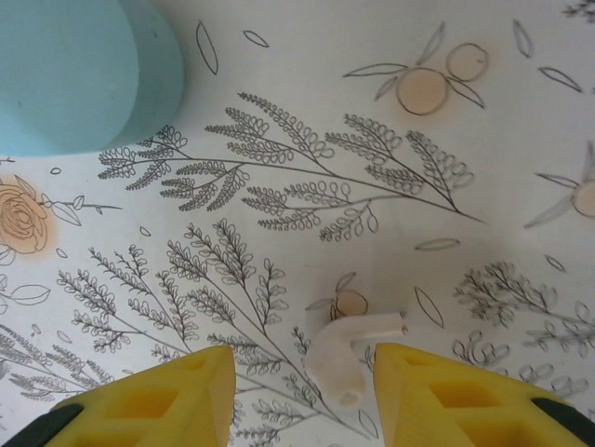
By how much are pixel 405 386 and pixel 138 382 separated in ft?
0.170

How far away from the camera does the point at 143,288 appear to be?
12.4cm

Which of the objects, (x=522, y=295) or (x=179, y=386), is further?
(x=522, y=295)

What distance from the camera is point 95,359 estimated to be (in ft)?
0.463

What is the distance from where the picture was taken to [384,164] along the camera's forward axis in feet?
0.304

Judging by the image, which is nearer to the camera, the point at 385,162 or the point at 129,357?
the point at 385,162

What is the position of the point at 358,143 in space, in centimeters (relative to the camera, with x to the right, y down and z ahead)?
(1.5, -2.0, 9.3)

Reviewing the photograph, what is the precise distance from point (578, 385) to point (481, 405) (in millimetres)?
51

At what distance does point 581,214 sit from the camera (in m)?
0.085

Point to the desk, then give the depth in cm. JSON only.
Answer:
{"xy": [280, 140], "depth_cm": 9.7}

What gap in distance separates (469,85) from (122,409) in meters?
0.099

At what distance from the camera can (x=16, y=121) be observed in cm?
8.6

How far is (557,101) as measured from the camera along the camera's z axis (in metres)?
0.079

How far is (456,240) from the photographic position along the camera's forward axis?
0.308ft

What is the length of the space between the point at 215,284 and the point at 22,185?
76 millimetres

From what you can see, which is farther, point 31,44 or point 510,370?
point 510,370

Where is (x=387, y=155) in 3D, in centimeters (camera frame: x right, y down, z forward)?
(2.2, -1.7, 9.2)

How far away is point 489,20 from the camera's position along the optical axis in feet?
0.256
